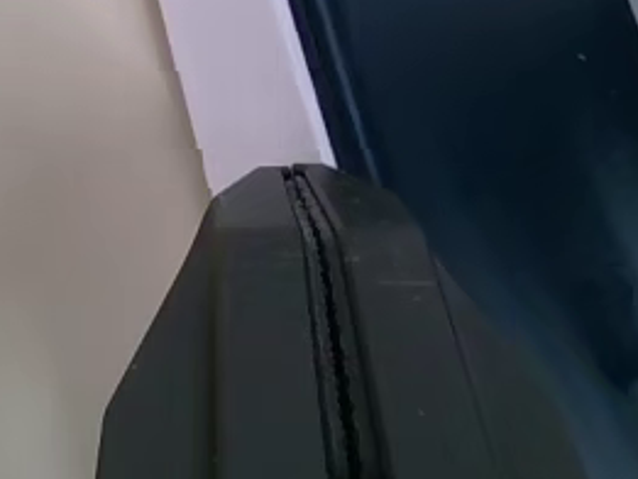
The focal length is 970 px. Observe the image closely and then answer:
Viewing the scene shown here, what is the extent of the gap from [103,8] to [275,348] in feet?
0.236

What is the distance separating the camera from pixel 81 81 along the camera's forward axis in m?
0.118

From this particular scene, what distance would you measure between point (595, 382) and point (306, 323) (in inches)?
2.90

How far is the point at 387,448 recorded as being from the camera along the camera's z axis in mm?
63

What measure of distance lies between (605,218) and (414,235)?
0.075 metres

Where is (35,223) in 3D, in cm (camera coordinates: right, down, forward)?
(-3.2, -0.2, 10.9)

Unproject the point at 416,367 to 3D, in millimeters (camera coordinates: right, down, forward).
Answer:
(6, 8, 68)

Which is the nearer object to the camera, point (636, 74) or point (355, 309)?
point (355, 309)

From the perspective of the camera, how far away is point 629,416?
0.447 ft

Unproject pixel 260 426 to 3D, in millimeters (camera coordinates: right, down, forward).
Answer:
(-4, 12, 64)

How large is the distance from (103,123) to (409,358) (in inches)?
2.51

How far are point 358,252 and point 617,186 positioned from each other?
0.087 meters

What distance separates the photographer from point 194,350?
0.070m

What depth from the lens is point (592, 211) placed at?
14.6 cm

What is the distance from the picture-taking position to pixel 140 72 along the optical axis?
125 mm

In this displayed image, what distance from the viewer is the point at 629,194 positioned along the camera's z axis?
0.155 metres

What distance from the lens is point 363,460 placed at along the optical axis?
6.3cm

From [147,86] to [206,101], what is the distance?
1.1cm

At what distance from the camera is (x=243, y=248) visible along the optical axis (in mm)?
76
